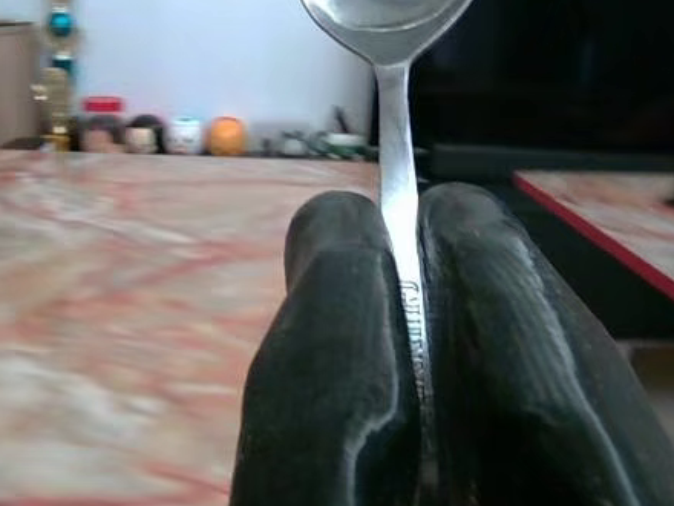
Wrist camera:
1. What's the distance to the surface at (127, 244) from the camera position, in metres? Digits only.
0.546
2. depth from camera for the surface at (115, 494)
Report lengths in metres. Digits only.
0.278
3. Tell me the distance from the viewpoint to the surface at (57, 175). Report lengths in metres. Digits only.
0.785
4. In this picture, how far from the camera is the surface at (72, 417), in metres? Digits only.
0.324
5. Estimate how far from the lens the surface at (146, 422) is. Report lengths in metres. Digits only.
0.326
6. Between the surface at (35, 238) and the surface at (157, 147), what's closest to the camera?
surface at (35, 238)
7. Distance from the surface at (72, 417) to the surface at (35, 238), in metres? Digits only.
0.274
